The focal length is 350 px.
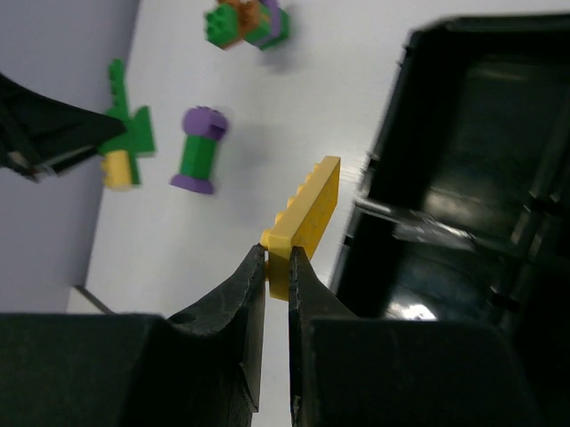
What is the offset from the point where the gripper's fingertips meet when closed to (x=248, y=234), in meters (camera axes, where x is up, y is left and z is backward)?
(-0.011, 0.050, -0.300)

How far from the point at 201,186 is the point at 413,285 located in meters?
0.304

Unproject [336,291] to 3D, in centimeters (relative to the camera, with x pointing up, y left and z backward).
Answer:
(-6.5, -3.6, -28.2)

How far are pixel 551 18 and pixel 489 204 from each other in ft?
0.448

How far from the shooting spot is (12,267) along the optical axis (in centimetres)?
64.9

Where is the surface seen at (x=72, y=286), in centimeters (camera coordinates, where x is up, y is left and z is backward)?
(-16.1, 46.8, -73.7)

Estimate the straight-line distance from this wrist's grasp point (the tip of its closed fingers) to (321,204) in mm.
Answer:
43

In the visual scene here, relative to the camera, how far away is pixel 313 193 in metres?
0.171

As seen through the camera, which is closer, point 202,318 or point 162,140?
point 202,318

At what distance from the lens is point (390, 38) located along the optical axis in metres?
0.352

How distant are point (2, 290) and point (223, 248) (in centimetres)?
49.0

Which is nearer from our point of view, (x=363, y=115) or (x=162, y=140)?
(x=363, y=115)

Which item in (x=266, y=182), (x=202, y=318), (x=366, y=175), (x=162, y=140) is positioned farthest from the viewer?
(x=162, y=140)

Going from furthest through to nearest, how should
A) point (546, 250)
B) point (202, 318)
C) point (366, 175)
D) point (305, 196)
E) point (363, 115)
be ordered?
point (363, 115), point (366, 175), point (546, 250), point (305, 196), point (202, 318)

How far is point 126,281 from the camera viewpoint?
0.619 m

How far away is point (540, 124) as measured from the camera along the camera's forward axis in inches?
10.61

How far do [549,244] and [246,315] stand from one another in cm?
19.6

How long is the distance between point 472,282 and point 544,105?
15.1 cm

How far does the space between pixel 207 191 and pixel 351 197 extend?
8.66 inches

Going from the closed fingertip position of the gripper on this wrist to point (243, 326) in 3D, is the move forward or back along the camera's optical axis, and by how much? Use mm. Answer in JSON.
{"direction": "back", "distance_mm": 80}

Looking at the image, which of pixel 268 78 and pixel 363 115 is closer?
pixel 363 115

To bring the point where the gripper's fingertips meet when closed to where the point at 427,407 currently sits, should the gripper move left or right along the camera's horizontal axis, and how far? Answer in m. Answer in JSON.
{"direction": "right", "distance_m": 0.016}

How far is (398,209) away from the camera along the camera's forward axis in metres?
0.252

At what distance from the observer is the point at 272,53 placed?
0.449 meters

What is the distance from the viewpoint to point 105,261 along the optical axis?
669 millimetres

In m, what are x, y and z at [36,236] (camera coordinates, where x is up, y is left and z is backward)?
(-0.048, 0.495, -0.667)

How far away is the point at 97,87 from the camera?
0.694 m
